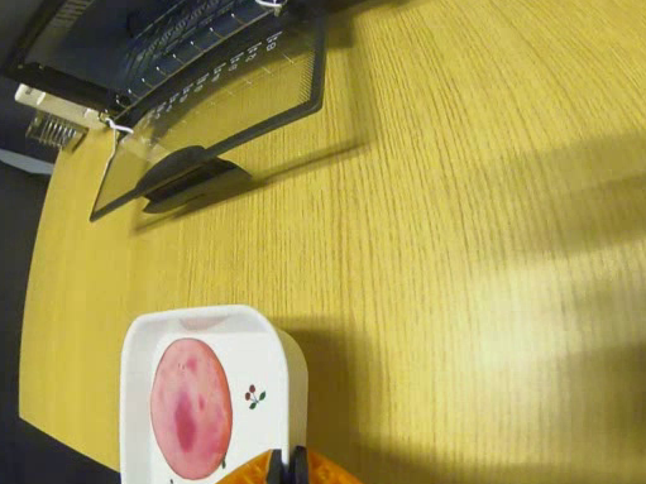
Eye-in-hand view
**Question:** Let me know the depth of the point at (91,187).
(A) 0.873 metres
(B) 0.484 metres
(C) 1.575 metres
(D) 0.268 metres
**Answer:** (B)

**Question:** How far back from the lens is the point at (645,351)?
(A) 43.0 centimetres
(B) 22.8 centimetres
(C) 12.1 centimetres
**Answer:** (C)

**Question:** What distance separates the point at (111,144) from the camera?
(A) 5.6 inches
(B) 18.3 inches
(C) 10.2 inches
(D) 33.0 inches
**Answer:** (B)

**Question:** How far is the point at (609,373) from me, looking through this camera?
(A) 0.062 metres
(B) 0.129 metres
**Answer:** (B)

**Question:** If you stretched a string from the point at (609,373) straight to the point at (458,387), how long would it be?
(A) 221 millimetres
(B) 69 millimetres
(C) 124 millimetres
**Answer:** (B)

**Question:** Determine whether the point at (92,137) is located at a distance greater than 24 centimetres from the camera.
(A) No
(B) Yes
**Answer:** (B)

